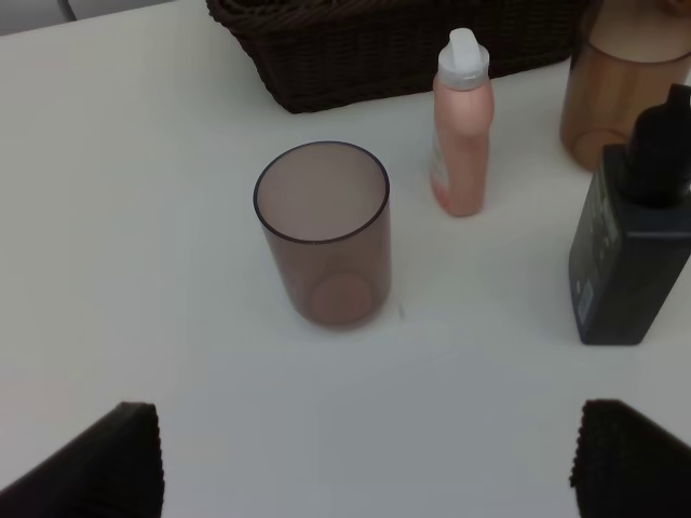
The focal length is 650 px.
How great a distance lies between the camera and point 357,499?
1.154 feet

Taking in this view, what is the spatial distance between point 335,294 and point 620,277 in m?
0.148

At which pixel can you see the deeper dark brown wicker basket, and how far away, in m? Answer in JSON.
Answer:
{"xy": [379, 54], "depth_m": 0.480}

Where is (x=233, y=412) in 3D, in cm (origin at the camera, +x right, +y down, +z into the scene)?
(-6.4, 9.1, 38.2)

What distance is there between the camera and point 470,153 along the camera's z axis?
40.2 centimetres

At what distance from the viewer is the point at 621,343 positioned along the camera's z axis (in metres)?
0.391

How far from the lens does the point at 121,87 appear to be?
54.8cm

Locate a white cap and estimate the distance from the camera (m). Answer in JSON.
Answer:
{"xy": [463, 63], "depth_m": 0.364}

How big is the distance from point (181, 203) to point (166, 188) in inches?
0.77

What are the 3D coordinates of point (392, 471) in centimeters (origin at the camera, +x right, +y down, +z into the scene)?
(2.6, 11.7, 35.9)

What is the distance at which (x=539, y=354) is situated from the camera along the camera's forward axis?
39.5 centimetres

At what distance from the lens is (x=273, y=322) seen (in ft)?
1.364

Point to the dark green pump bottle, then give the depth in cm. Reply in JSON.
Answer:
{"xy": [633, 248], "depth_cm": 30.7}

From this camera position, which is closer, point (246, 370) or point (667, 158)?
point (667, 158)

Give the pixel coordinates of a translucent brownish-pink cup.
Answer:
(324, 232)

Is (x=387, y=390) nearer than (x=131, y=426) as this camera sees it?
No

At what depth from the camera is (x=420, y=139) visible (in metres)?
0.502

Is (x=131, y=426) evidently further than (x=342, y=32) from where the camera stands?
No

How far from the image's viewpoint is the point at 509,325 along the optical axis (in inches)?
16.04

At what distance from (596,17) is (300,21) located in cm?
18.3

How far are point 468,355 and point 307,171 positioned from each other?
14.7 cm
